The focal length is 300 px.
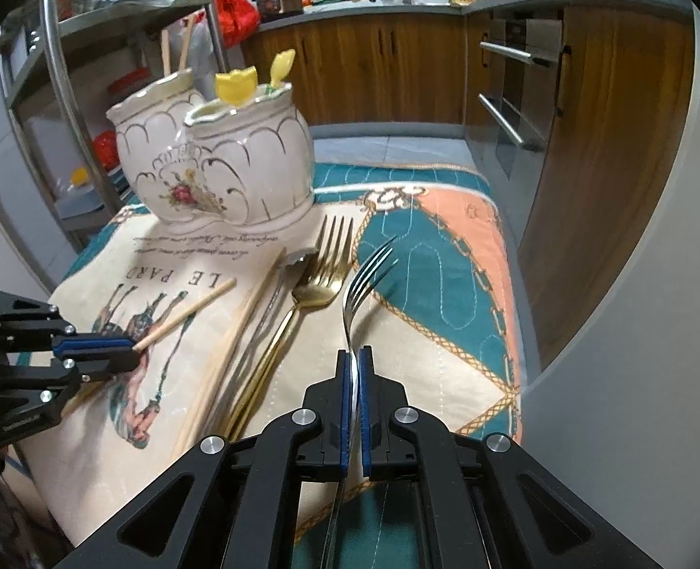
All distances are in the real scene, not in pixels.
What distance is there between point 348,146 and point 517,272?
3.823 ft

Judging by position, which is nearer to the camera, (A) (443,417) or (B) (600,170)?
(A) (443,417)

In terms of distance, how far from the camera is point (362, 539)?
8.2 centimetres

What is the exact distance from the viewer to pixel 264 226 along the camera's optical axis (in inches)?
8.21

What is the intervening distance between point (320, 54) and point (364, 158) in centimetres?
64.4

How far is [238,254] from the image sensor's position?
0.663 ft

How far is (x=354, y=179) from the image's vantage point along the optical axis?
0.246 meters

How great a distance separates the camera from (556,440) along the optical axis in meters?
0.248

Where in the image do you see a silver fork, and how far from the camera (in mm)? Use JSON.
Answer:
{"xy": [360, 285], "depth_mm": 165}

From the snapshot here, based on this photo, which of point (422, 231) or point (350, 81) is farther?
point (350, 81)

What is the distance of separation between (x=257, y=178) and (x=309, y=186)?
0.166 feet

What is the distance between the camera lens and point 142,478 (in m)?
0.099

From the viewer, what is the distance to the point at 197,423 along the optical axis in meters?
0.119

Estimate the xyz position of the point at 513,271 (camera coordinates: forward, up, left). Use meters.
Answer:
(0.726, 0.036, -0.450)

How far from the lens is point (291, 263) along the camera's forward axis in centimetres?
18.2

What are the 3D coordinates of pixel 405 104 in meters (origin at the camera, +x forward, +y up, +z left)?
(1.354, 0.963, -0.290)

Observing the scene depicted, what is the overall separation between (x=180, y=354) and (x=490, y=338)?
0.171 meters

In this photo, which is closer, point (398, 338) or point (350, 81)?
point (398, 338)
